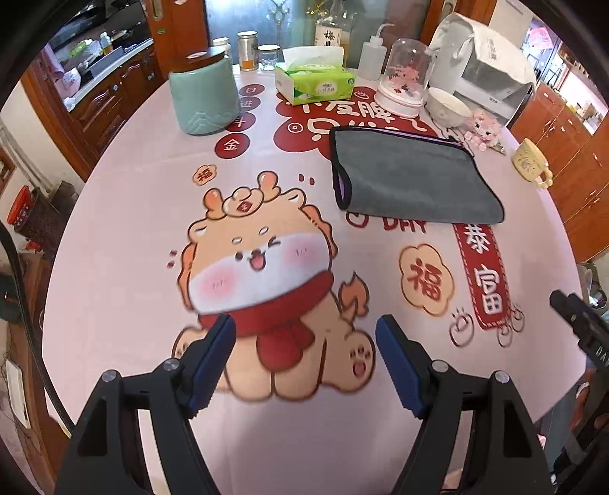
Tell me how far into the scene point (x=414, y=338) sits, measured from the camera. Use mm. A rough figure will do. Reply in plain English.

The image puts point (x=414, y=338) at a depth of 225 mm.

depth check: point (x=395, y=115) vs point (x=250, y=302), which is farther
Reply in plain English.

When point (x=395, y=115) and point (x=250, y=302) are compared by camera distance, the farther is point (x=395, y=115).

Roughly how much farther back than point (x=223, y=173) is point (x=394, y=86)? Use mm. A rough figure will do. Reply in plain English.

Behind point (x=223, y=173), at a greater camera distance, sits point (x=394, y=86), by 60 mm.

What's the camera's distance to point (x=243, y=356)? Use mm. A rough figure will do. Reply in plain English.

The distance between the lens and point (x=243, y=356) is 211 mm.

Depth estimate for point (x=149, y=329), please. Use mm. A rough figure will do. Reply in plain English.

The estimated depth of point (x=149, y=329) from the camera is 211 mm.

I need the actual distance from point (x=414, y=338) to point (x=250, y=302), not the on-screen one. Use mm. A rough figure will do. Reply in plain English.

Between point (x=414, y=338) and point (x=250, y=302), the distance is 181 mm.

